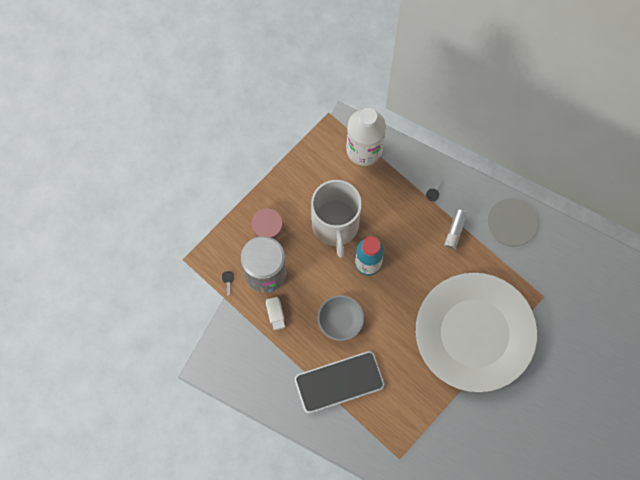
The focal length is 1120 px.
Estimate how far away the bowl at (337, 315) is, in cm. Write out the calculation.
Physical size ≈ 7.9 cm
Endpoints: (324, 302), (356, 334)
Apparent size = √((356 − 324)² + (334 − 302)²) = 45 px
Depth = focal length × physical size / apparent size = 1120 × 7.9 / 45 = 196.6 cm
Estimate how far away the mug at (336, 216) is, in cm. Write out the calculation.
Physical size ≈ 12.4 cm
Endpoints: (336, 180), (336, 247)
Apparent size = 247 − 180 = 67 px
Depth = focal length × physical size / apparent size = 1120 × 12.4 / 67 = 207.3 cm
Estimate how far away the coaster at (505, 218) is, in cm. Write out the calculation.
Physical size ≈ 8.9 cm
Endpoints: (490, 211), (534, 233)
Apparent size = √((534 − 490)² + (233 − 211)²) = 49 px
Depth = focal length × physical size / apparent size = 1120 × 8.9 / 49 = 203.4 cm
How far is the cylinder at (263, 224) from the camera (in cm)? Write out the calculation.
Physical size ≈ 5.2 cm
Endpoints: (252, 224), (281, 224)
Apparent size = 281 − 252 = 29 px
Depth = focal length × physical size / apparent size = 1120 × 5.2 / 29 = 200.8 cm
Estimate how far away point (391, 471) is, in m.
1.904
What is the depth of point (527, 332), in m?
1.955
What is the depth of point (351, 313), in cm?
197.5
